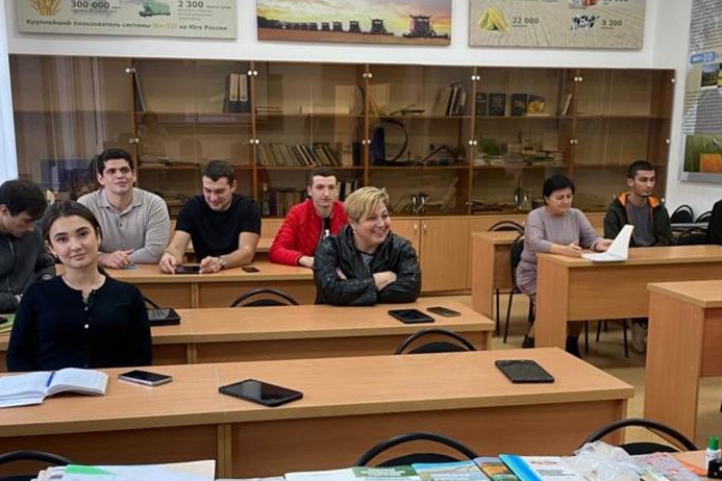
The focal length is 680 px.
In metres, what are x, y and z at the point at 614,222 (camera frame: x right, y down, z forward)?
(1.97, -0.14, 5.27)

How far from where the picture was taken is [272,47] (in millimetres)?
6530

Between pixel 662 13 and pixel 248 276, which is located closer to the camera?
pixel 248 276

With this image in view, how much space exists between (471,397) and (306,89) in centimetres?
492

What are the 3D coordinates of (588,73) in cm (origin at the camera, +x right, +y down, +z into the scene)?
(237, -174, 709)

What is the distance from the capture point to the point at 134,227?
4186 mm

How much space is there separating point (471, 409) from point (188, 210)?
2.60 m

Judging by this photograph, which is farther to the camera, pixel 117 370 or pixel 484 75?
pixel 484 75

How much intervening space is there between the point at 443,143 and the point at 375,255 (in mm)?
3869

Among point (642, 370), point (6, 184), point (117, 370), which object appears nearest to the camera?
point (117, 370)

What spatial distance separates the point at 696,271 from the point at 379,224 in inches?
103

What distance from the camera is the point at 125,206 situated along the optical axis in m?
4.16

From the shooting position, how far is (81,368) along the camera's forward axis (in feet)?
8.24

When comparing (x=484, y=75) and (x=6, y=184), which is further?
(x=484, y=75)

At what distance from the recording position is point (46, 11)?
5958 mm

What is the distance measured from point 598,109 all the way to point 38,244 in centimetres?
579

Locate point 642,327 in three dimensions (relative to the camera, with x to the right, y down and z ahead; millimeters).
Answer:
(2151, 665, 5184)

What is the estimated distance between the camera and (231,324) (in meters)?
3.03

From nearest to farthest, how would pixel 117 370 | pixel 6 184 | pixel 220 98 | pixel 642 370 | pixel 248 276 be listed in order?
pixel 117 370
pixel 6 184
pixel 248 276
pixel 642 370
pixel 220 98

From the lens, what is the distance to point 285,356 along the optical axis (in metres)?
3.01

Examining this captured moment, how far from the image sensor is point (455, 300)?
6639 millimetres

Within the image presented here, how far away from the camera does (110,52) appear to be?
244 inches

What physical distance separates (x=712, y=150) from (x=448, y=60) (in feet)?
9.07
